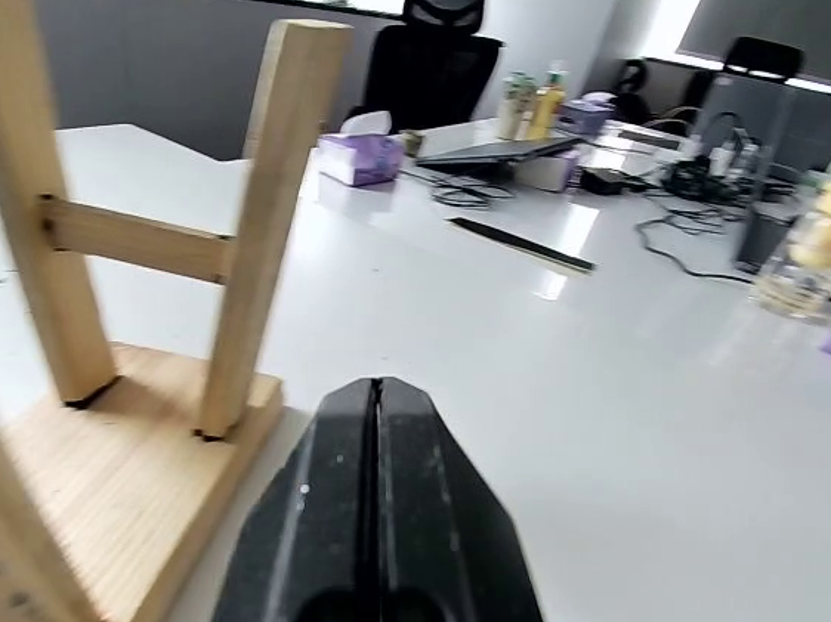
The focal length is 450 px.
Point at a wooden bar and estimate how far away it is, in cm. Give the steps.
Position in the image: (79, 228)
Edge pixels: (44, 221), (227, 260)
Apparent size = √((227 − 44)² + (260 − 221)²) = 187 px
Real size ≈ 8.4 cm
Depth = focal length × real size / apparent size = 450 × 8.4 / 187 = 20.2 cm
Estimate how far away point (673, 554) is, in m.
0.274
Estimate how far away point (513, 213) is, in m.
0.752
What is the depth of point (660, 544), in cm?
27.9
